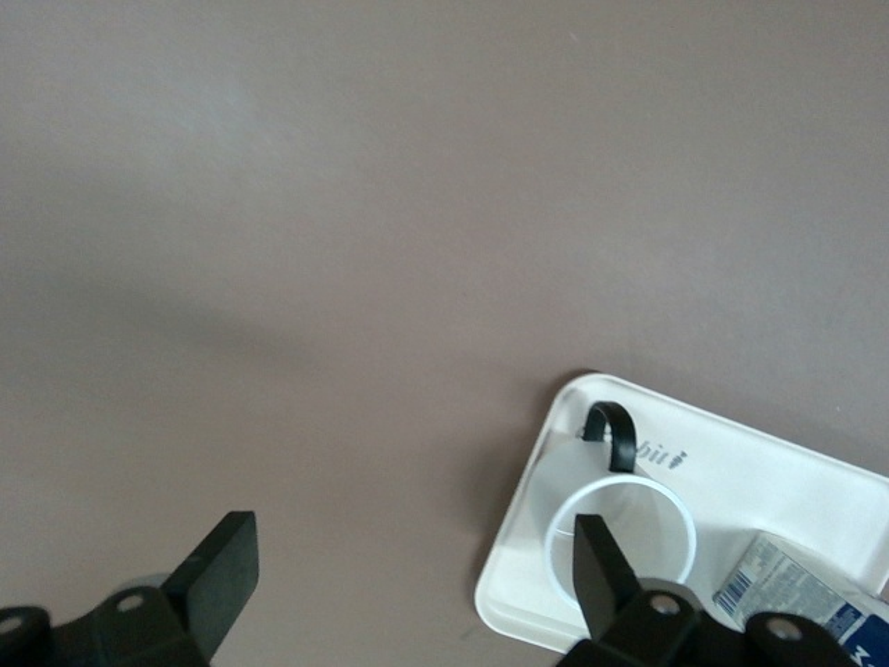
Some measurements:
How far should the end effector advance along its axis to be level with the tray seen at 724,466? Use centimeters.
24.5 centimeters along the approach axis.
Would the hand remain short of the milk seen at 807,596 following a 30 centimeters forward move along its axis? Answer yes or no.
no
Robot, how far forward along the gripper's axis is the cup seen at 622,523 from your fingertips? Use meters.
0.232 meters or so.
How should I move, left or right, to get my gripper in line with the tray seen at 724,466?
That's right.
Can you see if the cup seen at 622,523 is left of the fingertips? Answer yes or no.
no
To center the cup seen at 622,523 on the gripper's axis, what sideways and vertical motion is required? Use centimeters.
In the end effector's frame, pointing the fingers straight at the cup seen at 622,523 calls for a shift of 14.1 centimeters to the right and 9.7 centimeters down.
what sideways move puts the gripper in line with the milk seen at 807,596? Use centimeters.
It's 24.9 centimeters to the right.
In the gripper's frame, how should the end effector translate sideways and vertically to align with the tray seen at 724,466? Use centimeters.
You'd move 22.2 centimeters to the right and 5.7 centimeters down.
